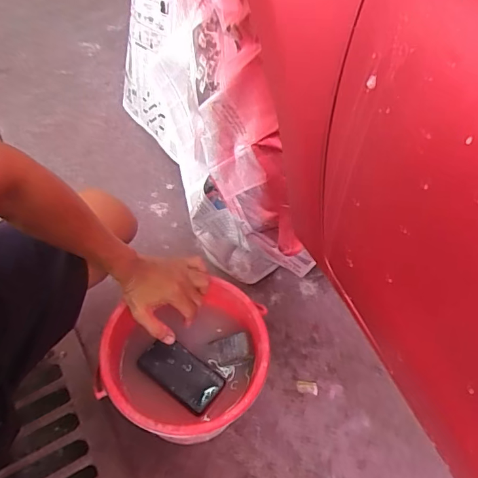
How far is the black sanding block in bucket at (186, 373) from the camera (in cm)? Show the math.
Opposite edges: (148, 347), (214, 400)
True size: about 13.0 cm
Size in pixels = sqrt((214 - 148)^2 + (400 - 347)^2) = 85 px
Focal length: about 440 px
Depth = focal length * true size / size in pixels = 440 * 13.0 / 85 = 67.3 cm
